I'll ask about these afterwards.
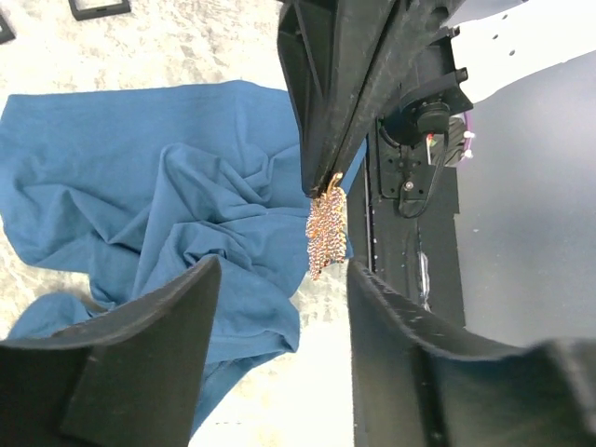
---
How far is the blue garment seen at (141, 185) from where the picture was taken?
42.6 cm.
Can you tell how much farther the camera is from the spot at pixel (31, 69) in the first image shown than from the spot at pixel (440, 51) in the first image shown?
8.0 cm.
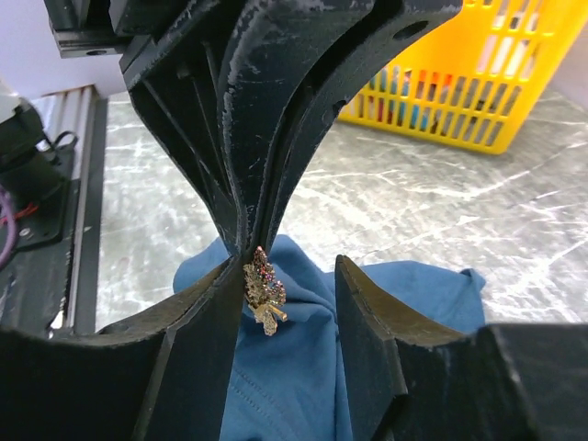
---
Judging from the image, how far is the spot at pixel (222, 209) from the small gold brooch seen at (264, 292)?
3.7 cm.
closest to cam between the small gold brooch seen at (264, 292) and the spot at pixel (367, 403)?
The spot at pixel (367, 403).
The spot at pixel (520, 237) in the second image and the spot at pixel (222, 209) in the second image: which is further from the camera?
The spot at pixel (520, 237) in the second image.
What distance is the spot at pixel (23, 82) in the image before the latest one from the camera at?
43.2 cm.
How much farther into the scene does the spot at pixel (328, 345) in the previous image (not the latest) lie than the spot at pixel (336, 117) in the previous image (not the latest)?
29.1 cm.
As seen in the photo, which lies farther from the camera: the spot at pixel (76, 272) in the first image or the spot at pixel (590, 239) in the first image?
The spot at pixel (590, 239) in the first image.
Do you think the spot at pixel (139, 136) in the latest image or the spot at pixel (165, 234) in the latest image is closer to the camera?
The spot at pixel (165, 234) in the latest image.
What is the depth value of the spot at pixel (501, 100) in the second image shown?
40.8 cm.
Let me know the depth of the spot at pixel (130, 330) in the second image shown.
7.2 cm.
